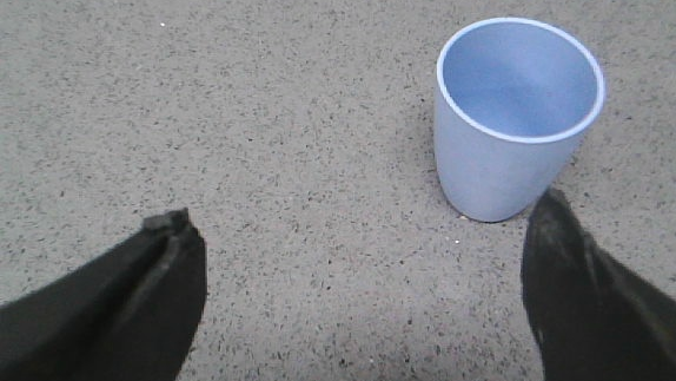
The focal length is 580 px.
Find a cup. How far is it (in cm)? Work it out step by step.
Location: (519, 89)
Opposite edges: (516, 212), (522, 19)
Size in pixels = √((522 − 516)² + (212 − 19)²) = 193 px
Physical size ≈ 10.7 cm
Depth = focal length × physical size ÷ size in pixels = 580 × 10.7 ÷ 193 = 32.2 cm
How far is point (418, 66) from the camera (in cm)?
42.1
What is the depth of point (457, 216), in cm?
34.9
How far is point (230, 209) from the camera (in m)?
0.35
